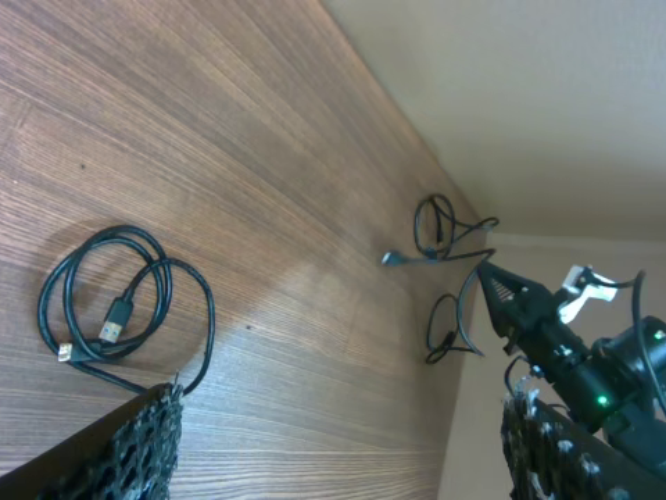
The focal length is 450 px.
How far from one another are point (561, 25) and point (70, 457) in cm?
56.4

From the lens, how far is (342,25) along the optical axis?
1.841 ft

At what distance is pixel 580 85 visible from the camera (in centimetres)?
53.9

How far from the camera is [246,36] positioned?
1.457 feet

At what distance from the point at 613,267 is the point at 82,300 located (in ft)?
3.007

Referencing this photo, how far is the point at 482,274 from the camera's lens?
0.544 metres

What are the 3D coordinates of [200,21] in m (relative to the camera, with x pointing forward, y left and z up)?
(0.402, 0.117, 0.203)

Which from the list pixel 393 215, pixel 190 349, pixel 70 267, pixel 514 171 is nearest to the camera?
pixel 70 267

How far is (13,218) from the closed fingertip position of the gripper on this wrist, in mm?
300

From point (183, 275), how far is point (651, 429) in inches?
17.25

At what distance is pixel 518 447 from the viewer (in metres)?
0.091

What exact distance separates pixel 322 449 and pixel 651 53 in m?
0.604

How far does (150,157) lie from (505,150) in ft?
1.819

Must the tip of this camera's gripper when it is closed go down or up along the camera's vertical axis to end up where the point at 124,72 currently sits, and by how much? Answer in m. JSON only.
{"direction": "up", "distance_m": 0.171}

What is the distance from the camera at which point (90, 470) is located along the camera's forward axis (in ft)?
0.216

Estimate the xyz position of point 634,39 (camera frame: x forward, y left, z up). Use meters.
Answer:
(0.459, -0.319, 0.222)

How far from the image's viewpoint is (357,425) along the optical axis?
2.141 feet

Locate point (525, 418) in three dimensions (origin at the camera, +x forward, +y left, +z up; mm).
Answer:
(88, -38, -34)

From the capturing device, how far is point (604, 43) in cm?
47.6

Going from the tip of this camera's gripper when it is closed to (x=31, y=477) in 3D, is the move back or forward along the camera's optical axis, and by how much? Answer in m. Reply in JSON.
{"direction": "back", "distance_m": 0.036}

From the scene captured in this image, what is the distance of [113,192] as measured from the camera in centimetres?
35.2

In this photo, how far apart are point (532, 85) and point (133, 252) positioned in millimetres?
507

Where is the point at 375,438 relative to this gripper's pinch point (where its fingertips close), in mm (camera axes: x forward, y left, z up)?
(600, -64, -258)

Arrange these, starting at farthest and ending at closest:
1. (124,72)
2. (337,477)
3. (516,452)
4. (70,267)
(337,477) → (124,72) → (70,267) → (516,452)

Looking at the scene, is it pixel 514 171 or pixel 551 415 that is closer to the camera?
pixel 551 415

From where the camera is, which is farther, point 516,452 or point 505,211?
point 505,211

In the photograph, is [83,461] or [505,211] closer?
[83,461]
